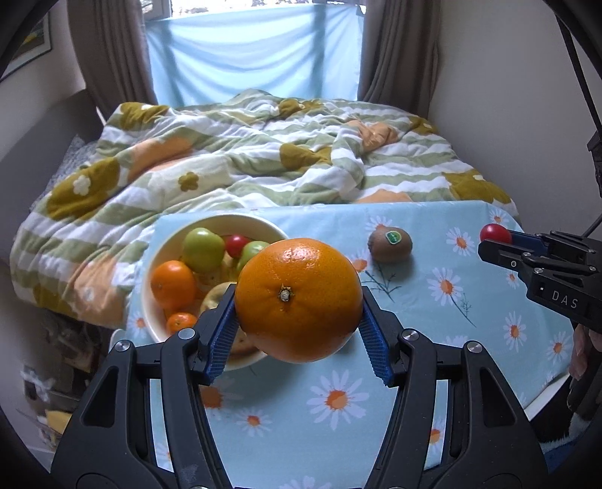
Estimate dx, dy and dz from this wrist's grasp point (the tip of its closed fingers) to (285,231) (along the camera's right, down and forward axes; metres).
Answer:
(-0.019, -0.032, 0.201)

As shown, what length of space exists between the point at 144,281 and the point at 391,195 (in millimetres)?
598

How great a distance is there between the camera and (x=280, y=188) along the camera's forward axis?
0.657 m

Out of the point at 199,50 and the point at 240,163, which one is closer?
the point at 240,163

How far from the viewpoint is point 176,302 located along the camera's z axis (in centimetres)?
21.9

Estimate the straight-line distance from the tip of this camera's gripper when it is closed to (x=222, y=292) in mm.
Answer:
105

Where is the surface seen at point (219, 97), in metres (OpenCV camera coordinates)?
(-0.509, -0.841, 1.244)

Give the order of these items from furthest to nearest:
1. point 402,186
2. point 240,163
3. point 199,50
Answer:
point 199,50 > point 240,163 > point 402,186

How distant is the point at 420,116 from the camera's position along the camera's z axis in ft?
3.919

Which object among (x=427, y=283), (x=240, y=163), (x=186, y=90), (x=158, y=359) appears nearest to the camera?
(x=158, y=359)

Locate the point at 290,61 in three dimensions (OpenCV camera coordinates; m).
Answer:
(-0.056, -1.018, 1.133)

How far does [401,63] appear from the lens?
3.316 ft

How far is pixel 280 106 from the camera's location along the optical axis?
0.993 metres

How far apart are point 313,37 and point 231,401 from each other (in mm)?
1571

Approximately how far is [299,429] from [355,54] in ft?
5.426

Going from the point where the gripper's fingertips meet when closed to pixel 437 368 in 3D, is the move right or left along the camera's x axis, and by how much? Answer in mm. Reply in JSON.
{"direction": "right", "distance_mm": 49}

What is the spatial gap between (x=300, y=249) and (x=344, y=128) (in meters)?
0.805

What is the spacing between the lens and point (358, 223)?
1.125 ft

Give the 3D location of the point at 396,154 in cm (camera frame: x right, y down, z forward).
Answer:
(37.4, -29.4, 81.0)

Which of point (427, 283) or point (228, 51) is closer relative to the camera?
point (427, 283)

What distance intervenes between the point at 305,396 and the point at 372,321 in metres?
0.174

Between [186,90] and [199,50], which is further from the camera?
[186,90]

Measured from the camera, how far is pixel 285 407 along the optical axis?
0.611 ft

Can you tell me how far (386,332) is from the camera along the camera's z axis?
7.7 cm

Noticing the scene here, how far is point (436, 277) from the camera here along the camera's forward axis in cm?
28.1

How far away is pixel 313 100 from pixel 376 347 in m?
1.229

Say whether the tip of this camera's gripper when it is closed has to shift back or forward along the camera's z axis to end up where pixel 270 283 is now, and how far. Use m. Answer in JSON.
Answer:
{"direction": "back", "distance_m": 0.044}
